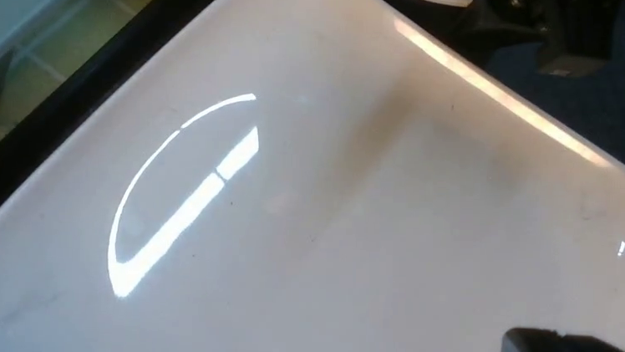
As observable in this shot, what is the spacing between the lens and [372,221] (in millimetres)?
319

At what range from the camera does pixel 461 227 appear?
12.90 inches

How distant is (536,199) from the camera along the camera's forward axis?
34.2 cm

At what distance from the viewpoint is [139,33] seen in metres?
0.333

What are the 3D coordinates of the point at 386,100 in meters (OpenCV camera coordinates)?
(0.034, -0.034, 0.346)

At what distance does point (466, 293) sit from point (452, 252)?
0.060 ft

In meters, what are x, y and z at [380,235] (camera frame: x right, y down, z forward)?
(0.028, 0.025, 0.318)

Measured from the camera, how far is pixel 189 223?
0.983 feet

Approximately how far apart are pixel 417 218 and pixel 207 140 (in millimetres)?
95

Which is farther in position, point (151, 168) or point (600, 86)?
point (600, 86)

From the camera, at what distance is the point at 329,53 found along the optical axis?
348 mm

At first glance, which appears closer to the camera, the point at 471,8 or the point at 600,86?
the point at 471,8

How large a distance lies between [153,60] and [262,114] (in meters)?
0.052

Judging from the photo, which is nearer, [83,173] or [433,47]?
[83,173]

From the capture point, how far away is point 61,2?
244 millimetres

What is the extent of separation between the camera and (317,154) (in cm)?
32.7

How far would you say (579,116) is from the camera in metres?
0.371

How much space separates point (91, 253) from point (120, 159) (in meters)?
0.041

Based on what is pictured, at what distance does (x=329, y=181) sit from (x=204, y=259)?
0.065m

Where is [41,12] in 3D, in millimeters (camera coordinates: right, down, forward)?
(-86, -52, 237)

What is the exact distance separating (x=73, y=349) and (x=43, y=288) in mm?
26
